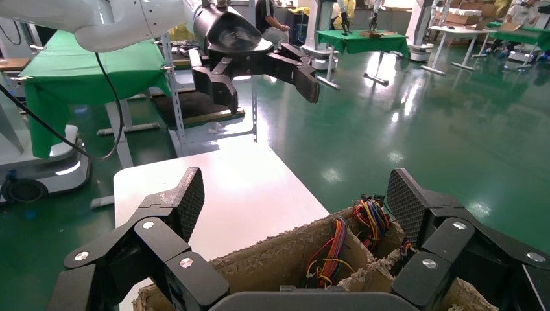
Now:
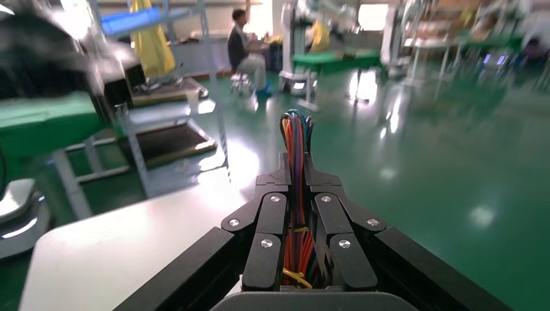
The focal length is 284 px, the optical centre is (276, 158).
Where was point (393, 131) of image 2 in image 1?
[406, 116]
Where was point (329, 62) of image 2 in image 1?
[355, 40]
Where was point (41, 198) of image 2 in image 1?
[82, 144]
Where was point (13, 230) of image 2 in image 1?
[63, 169]
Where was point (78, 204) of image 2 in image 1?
[123, 152]
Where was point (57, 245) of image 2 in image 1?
[132, 182]
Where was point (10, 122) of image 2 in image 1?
[76, 72]
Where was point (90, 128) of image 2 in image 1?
[143, 84]
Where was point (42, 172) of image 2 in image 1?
[75, 120]
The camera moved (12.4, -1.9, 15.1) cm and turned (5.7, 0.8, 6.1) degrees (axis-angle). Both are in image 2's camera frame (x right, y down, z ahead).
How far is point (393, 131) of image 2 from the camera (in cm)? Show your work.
Same point in image 1: (406, 116)
Lens distortion: small
Corrected for the turn = (406, 116) rotated by (-5.7, -0.8, -6.1) degrees = (396, 132)
Disparity in x = 396 - 393 = 3 px, too small to triangulate
Estimated depth ≈ 318.4 cm
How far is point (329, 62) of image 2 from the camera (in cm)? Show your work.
Same point in image 1: (355, 40)
Lens distortion: small
Corrected for the turn = (355, 40) rotated by (-5.7, -0.8, -6.1) degrees = (337, 65)
Disparity in x = 337 - 329 = 8 px, too small to triangulate
Estimated depth ≈ 352.0 cm
